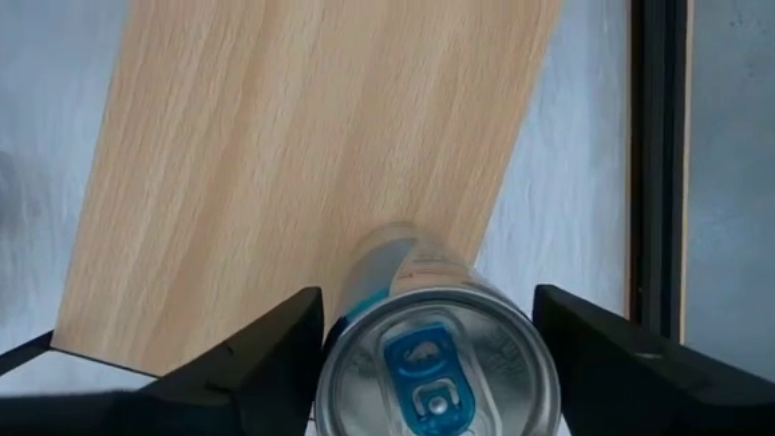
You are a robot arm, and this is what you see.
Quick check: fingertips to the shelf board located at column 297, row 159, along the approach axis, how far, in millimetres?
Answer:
118
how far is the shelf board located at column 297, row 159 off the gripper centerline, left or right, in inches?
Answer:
2.2 left
